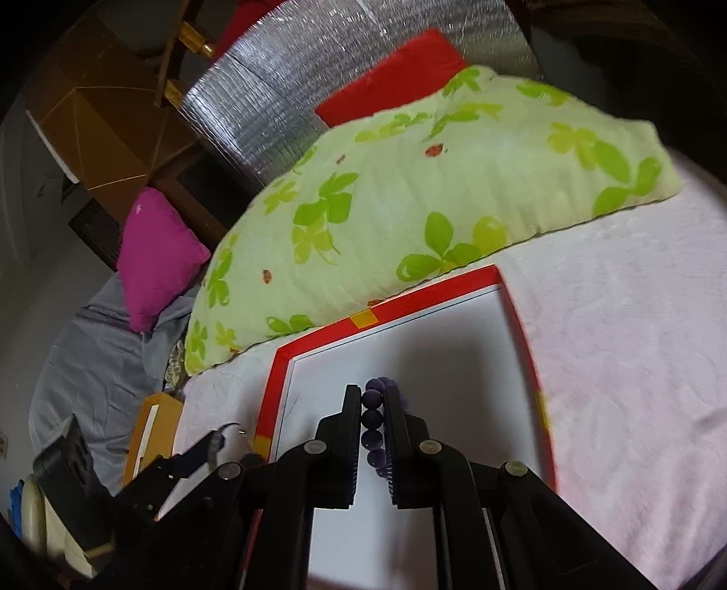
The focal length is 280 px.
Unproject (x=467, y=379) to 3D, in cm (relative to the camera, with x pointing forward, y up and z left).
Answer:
(20.0, -4.5, -7.5)

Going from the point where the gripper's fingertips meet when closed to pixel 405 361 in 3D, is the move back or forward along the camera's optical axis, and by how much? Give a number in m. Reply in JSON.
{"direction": "forward", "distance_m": 0.113}

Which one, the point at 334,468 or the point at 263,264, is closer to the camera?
the point at 334,468

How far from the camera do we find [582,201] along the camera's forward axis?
0.188 meters

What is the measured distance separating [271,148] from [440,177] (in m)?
0.757

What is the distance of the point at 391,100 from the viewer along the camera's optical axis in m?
0.519

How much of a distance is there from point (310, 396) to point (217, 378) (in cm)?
29.3

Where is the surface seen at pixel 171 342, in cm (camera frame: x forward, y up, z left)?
(59.5, -5.7, 51.0)

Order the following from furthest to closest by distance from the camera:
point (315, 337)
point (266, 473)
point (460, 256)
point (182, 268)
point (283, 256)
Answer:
point (182, 268)
point (283, 256)
point (315, 337)
point (460, 256)
point (266, 473)

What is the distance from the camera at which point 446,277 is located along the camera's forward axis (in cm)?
27.7

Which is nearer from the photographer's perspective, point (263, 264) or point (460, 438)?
point (460, 438)

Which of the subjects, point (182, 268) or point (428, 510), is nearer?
point (428, 510)

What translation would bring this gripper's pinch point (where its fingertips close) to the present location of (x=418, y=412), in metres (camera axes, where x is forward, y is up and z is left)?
(0.078, -0.035, -0.038)

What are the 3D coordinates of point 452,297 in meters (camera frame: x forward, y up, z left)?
(0.243, 0.021, -0.075)

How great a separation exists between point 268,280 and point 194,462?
9.51 inches

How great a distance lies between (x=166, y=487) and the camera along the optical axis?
14.7 centimetres

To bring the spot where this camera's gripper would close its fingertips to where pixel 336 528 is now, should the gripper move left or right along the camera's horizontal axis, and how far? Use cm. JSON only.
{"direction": "left", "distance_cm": 2.7}

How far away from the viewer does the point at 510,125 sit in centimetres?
20.4

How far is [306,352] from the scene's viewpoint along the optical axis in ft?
1.075

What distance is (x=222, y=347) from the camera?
436mm

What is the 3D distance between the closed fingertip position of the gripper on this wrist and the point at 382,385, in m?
0.008

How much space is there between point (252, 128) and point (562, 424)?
985 mm

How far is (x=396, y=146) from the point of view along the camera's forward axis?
280 millimetres

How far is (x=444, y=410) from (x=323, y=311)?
0.193 metres

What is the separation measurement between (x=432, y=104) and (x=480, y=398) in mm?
489

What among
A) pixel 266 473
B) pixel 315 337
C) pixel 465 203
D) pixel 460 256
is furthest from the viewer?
pixel 315 337

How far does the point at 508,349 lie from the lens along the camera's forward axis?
0.193 meters
